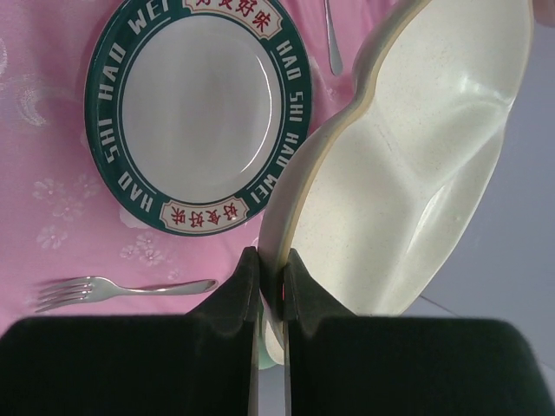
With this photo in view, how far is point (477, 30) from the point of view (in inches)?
6.64

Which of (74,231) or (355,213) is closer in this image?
(355,213)

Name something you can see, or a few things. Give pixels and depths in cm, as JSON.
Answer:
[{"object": "cream three-section divided plate", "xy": [416, 156], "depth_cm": 18.5}, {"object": "dark-blue-rimmed lettered plate", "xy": [195, 113], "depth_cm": 26.6}]

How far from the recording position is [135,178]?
0.246m

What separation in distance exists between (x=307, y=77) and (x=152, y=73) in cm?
14.1

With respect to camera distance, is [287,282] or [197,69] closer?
[287,282]

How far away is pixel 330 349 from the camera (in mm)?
33

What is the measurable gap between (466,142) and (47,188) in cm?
26.7

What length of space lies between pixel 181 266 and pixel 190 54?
18.0cm

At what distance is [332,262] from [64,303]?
205 millimetres

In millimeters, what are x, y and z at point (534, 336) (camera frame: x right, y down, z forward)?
(451, 220, 592)

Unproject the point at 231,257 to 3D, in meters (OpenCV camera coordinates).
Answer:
(-0.047, 0.047, 0.352)

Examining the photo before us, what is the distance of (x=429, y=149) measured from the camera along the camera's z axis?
19.2cm

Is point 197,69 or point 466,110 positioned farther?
point 197,69

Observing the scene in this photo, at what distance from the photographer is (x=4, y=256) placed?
0.216 meters

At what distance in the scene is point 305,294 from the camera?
3.57 inches

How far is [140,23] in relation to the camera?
20.9 cm

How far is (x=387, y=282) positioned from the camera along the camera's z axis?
0.693ft
